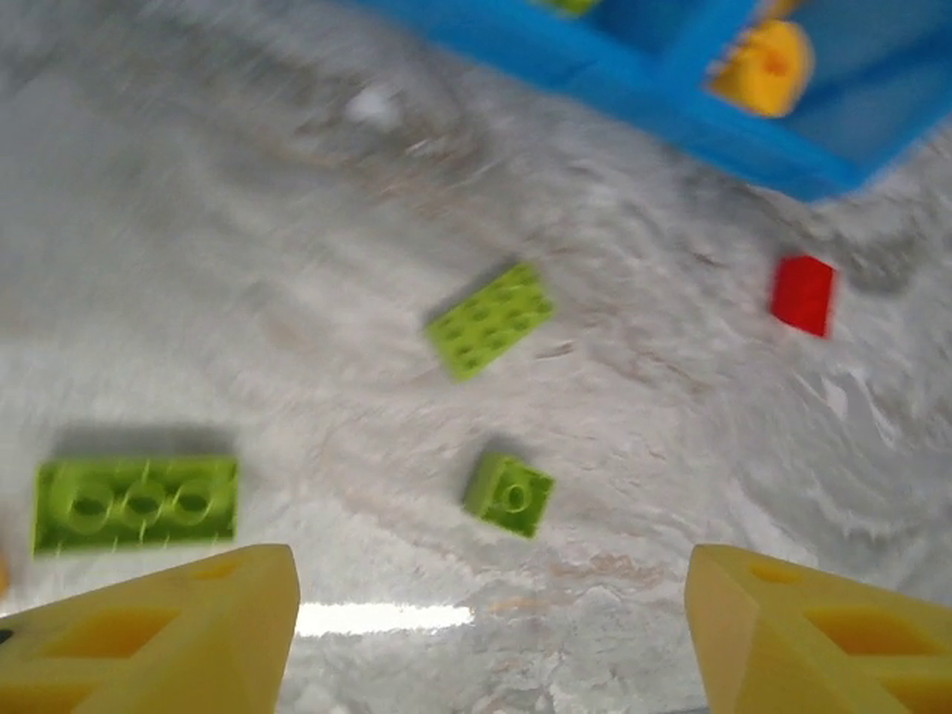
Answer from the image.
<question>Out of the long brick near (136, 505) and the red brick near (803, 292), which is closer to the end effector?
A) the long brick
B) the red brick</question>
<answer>A</answer>
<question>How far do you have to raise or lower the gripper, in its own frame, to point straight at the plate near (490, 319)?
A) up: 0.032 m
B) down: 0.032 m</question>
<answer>B</answer>
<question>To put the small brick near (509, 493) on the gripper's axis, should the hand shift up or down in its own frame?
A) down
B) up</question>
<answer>A</answer>
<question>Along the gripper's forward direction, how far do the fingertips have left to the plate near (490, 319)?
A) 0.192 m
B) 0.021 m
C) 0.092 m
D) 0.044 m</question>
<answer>A</answer>
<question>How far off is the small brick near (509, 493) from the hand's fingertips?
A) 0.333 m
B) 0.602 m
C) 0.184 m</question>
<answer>C</answer>
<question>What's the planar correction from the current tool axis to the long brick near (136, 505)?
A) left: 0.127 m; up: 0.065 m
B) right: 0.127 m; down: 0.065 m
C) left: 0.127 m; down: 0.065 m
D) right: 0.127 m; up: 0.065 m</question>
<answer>C</answer>
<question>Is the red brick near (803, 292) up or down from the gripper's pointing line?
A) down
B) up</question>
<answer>A</answer>
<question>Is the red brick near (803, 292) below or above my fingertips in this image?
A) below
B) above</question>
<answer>B</answer>
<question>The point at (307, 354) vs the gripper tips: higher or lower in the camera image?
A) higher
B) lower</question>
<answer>A</answer>
